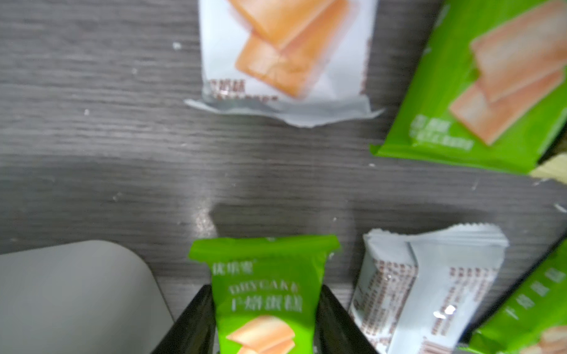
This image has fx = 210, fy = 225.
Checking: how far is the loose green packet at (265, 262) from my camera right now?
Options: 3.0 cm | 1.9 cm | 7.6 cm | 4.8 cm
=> 7.6 cm
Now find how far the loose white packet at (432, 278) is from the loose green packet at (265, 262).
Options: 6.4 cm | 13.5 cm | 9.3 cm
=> 6.4 cm
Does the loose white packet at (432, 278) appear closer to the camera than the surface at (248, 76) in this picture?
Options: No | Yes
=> No
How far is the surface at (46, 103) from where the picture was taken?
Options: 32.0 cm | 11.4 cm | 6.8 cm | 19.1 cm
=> 6.8 cm
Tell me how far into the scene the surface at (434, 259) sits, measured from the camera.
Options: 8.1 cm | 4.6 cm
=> 8.1 cm
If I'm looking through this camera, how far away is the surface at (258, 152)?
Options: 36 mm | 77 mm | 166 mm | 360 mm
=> 77 mm
